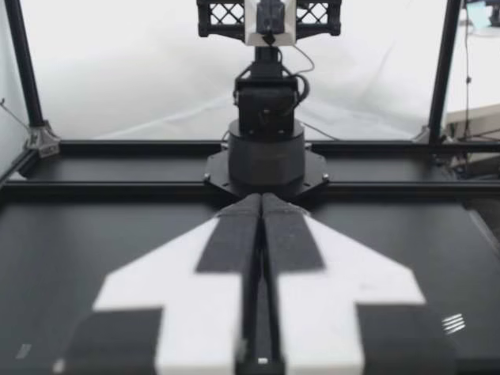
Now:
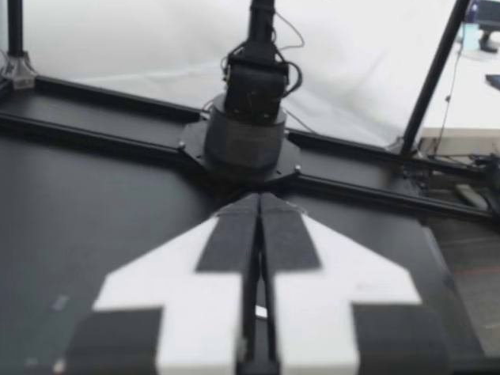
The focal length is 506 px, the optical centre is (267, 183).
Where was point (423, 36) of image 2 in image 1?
[426, 21]
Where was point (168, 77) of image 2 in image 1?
[184, 116]
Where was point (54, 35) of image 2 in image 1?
[69, 100]
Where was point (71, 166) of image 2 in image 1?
[104, 218]
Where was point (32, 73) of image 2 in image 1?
[55, 139]
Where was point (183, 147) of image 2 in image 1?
[209, 178]
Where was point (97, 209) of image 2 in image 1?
[135, 254]
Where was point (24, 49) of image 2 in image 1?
[43, 118]
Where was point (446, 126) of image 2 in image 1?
[471, 107]
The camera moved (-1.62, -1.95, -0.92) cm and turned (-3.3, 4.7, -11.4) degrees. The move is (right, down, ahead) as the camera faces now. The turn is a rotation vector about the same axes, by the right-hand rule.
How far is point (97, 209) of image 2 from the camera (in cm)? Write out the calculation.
In image 1: (135, 254)
Lens distortion: small
With the camera's turn undone = (135, 254) rotated by (3.3, -4.7, 11.4) degrees = (82, 194)
Shift in x = 82 − 97 = -15 px
Pixels from centre = 82 − 267 = -185 px
Depth = (focal length × move right − pixels from centre × move ahead) / shift = (506 × (-1.62) − (-185) × (-0.92)) / (-15) = (-819.72 − 170.2) / (-15) = -989.92 / (-15) = 66.0 cm
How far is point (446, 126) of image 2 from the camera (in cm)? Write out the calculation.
In image 1: (471, 107)
Lens distortion: small
With the camera's turn undone = (471, 107) rotated by (3.3, -4.7, 11.4) degrees = (439, 117)
Shift in y = 117 − 126 = -9 px, too small to triangulate
Depth ≈ 114.6 cm
